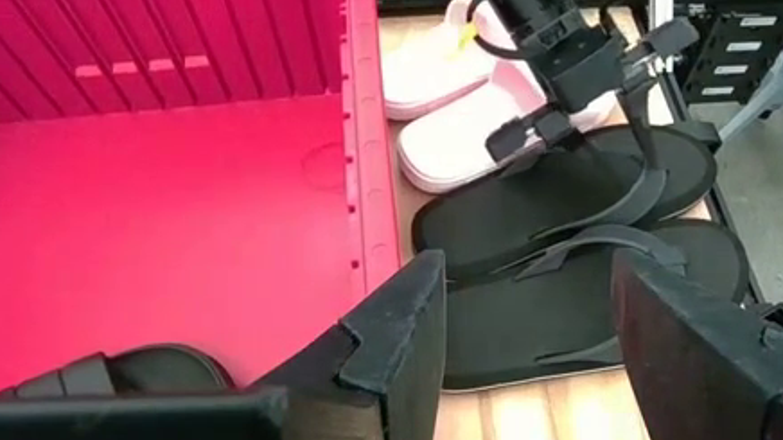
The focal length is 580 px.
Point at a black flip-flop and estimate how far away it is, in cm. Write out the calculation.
Position in the image: (530, 311)
Edges: (561, 242), (612, 365)
Size in the image = sqrt((612 - 561)^2 + (365 - 242)^2) = 133 px
Actual size: about 10.2 cm
Distance = focal length * actual size / size in the image = 580 * 10.2 / 133 = 44.5 cm
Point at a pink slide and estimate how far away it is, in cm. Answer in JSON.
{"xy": [433, 69], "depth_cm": 60.3}
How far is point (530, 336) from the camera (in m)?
0.448
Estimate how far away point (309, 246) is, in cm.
49.8
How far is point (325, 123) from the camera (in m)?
0.577
